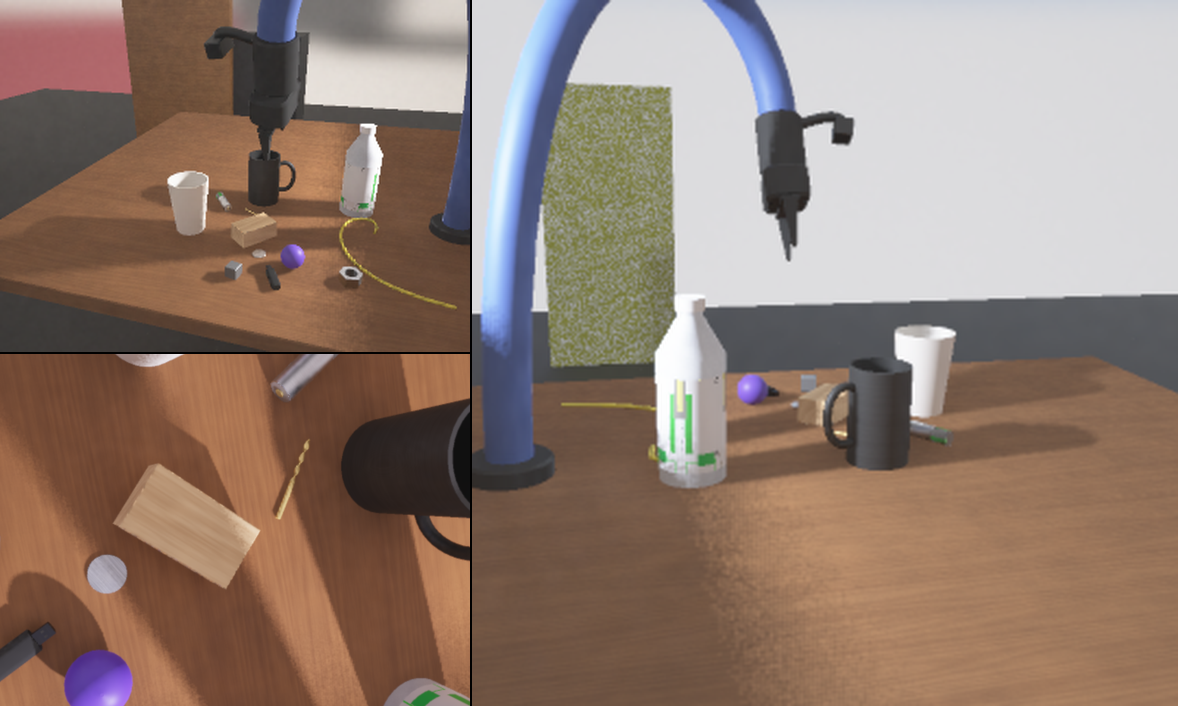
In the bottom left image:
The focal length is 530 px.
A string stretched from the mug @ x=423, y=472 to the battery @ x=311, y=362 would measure 10.9 centimetres.
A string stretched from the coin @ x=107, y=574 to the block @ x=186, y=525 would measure 6.2 centimetres.
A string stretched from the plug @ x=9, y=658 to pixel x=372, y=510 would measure 26.3 centimetres.
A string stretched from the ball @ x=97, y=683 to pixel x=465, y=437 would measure 28.2 centimetres.
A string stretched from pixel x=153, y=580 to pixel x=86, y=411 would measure 11.4 centimetres.
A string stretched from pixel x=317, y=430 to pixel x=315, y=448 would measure 1.3 centimetres.
